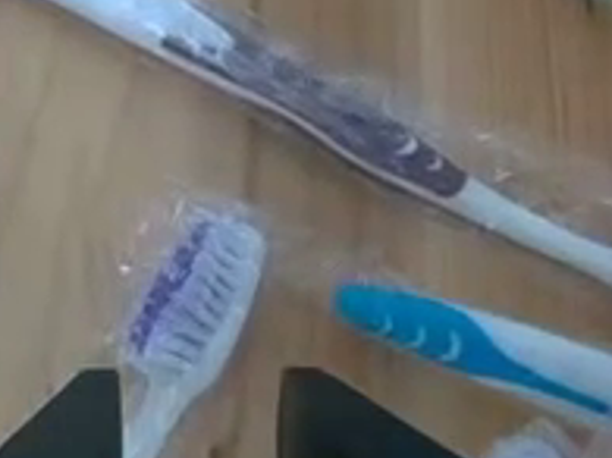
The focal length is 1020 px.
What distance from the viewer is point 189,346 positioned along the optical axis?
0.565 ft

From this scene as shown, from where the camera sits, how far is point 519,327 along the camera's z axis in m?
0.179

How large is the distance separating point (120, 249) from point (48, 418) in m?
0.097

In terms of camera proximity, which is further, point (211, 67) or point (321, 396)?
point (211, 67)

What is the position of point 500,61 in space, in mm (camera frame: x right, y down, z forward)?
(37, -33, 207)

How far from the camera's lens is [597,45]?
21.1 centimetres

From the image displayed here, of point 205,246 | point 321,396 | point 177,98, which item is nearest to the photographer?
point 321,396

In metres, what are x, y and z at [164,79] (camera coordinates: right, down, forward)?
(-0.028, -0.029, 0.195)

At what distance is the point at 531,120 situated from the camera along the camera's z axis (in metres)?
0.203

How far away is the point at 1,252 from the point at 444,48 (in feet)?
0.310

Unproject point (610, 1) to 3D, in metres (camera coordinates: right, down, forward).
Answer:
(0.059, -0.045, 0.215)

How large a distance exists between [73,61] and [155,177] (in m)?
0.029

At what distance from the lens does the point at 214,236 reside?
17.4 centimetres

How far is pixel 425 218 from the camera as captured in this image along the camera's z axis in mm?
194

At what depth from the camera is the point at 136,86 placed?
0.636ft

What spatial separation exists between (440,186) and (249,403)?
2.12 inches

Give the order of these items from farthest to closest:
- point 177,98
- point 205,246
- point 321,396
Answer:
1. point 177,98
2. point 205,246
3. point 321,396

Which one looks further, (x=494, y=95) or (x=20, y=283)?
(x=494, y=95)

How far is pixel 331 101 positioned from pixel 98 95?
1.74 inches

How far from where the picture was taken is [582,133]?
0.204 meters

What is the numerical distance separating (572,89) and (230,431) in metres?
0.094

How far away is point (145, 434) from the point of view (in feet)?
0.565
